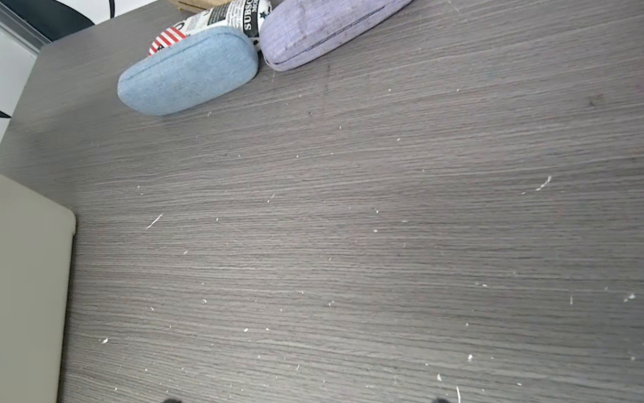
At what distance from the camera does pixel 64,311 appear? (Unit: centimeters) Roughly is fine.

around 36 cm

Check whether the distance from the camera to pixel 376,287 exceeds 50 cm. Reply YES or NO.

NO

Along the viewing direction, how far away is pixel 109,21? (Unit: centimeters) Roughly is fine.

around 59 cm

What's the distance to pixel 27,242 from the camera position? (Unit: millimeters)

around 345 mm

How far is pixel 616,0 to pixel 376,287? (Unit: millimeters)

around 249 mm

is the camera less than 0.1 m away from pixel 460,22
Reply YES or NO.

NO

